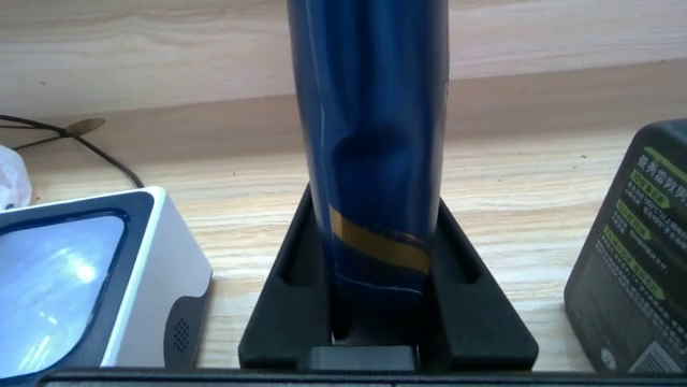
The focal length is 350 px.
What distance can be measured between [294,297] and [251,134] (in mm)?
301

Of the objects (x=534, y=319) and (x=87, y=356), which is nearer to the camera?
(x=87, y=356)

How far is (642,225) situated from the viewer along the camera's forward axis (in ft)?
0.38

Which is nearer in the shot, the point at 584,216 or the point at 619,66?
the point at 584,216

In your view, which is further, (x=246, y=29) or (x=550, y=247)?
(x=246, y=29)

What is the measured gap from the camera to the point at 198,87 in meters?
0.42

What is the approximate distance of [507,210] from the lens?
229mm

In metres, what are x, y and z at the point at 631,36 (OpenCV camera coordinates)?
(0.305, -0.167, 0.368)

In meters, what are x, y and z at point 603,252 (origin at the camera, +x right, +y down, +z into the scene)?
(0.101, 0.022, 0.134)

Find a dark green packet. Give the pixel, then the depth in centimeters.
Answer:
(633,258), 11.9 centimeters

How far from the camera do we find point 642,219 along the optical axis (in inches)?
4.49

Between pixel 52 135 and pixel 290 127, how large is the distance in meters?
0.30

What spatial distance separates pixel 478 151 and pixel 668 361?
0.647ft

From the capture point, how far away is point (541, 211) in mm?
224

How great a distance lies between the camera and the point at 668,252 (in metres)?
0.10

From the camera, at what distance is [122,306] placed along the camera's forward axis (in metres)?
0.12

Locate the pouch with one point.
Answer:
(370, 140)

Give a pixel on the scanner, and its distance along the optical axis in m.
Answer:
(75, 285), 0.133 m

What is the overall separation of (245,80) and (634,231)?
1.292 ft

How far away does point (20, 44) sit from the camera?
401mm
